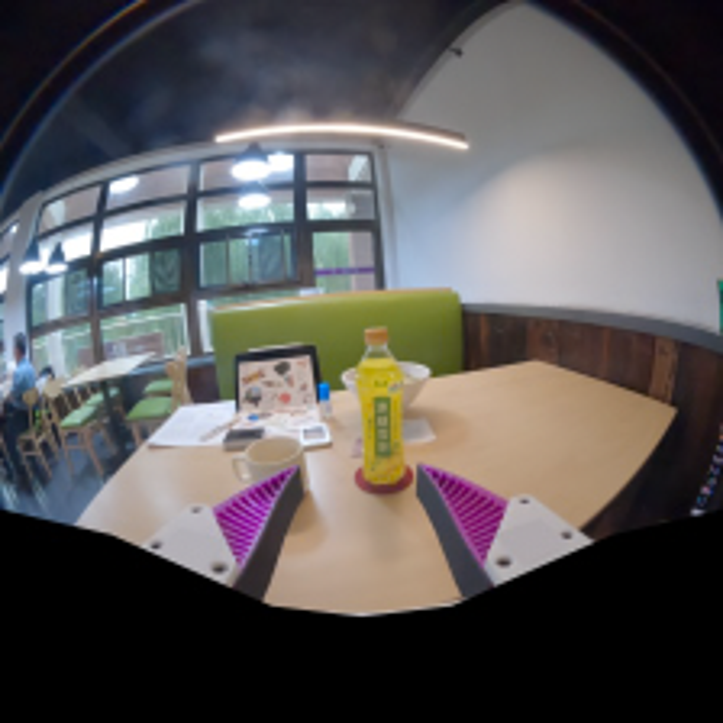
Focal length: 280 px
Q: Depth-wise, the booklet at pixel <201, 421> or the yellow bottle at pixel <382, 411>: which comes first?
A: yellow bottle
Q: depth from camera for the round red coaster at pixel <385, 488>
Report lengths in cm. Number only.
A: 39.5
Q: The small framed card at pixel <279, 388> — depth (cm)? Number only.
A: 79.1
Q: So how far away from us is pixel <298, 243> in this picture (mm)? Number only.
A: 2953
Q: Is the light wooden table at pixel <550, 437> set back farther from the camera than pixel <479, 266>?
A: No
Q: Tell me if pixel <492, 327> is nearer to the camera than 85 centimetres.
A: No
